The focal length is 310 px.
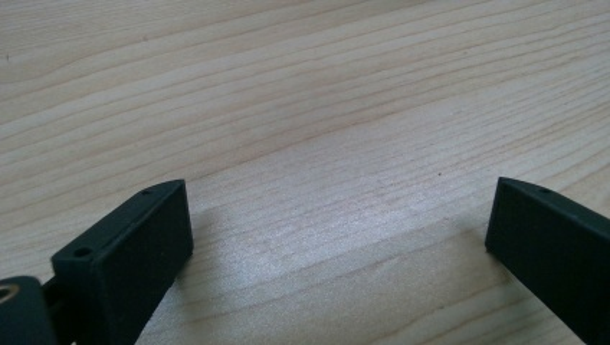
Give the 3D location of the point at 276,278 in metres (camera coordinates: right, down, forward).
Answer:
(-0.011, 0.042, 0.125)

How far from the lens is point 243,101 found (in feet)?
0.542

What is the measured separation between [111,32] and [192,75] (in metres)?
0.066

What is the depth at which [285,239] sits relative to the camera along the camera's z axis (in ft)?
0.433

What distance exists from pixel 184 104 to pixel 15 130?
8.7 cm

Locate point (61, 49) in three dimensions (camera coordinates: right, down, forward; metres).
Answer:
(-0.146, -0.074, 0.185)

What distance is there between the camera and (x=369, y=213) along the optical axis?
5.38 inches

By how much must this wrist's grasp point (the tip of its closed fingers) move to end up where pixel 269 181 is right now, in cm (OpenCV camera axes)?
(-2.6, -0.3, 3.1)

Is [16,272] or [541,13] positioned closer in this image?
[16,272]

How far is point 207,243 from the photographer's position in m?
0.132

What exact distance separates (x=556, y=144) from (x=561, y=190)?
25 mm

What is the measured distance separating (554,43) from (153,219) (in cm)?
22.5

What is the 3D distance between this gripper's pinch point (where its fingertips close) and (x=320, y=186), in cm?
2.9

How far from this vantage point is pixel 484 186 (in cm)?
14.2

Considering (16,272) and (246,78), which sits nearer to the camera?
(16,272)

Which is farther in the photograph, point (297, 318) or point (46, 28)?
point (46, 28)

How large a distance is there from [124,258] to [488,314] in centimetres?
12.5

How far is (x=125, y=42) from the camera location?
0.186 m

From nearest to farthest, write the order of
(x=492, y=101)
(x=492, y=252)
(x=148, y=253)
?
(x=148, y=253)
(x=492, y=252)
(x=492, y=101)

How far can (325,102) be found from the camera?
16.4 cm

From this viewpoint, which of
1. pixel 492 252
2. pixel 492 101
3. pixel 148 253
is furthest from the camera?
pixel 492 101

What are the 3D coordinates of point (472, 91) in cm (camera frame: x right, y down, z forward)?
(9.0, -4.4, 16.6)

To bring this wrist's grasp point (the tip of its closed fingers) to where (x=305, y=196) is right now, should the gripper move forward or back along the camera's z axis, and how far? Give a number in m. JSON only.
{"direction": "forward", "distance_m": 0.027}

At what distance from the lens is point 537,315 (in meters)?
0.117

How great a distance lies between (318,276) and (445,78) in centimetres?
12.6

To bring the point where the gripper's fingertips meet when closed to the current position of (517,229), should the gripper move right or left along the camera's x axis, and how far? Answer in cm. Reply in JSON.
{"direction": "right", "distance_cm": 5.2}

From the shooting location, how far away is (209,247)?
13.1 cm
